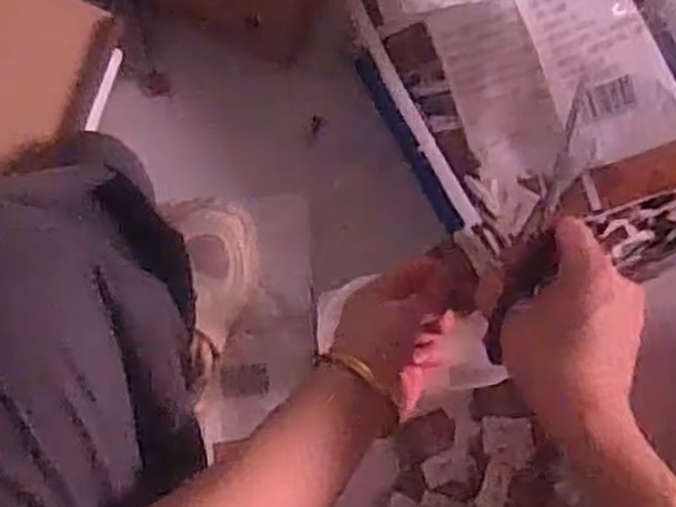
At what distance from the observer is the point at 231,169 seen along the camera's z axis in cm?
92.1

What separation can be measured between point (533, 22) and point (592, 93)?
8.5cm

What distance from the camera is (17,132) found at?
0.631 metres

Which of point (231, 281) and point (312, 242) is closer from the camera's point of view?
point (231, 281)

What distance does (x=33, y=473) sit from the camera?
1.246ft

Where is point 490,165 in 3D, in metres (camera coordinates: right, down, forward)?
(0.143, -0.083, 0.790)

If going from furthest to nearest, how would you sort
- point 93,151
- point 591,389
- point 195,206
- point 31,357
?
1. point 195,206
2. point 93,151
3. point 591,389
4. point 31,357

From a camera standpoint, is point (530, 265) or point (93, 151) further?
point (93, 151)

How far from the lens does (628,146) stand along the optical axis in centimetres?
76.3

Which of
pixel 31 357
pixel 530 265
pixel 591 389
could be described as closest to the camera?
pixel 31 357

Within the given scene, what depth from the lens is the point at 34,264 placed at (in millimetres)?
390

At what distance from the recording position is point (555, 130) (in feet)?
2.478

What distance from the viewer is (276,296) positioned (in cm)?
87.6

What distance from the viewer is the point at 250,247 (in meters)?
0.837

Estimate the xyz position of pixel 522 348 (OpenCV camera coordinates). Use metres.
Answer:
(0.101, 0.051, 0.471)

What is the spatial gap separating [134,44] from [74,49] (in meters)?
0.226

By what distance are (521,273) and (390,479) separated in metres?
0.420

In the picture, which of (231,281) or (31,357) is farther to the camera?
(231,281)

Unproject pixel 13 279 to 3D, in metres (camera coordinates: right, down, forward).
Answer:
(-0.147, 0.011, 0.380)

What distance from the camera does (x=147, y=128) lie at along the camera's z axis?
0.889m

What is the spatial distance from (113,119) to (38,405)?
54.8cm

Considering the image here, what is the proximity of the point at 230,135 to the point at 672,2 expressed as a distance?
0.468 meters

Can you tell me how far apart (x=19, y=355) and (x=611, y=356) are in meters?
0.291
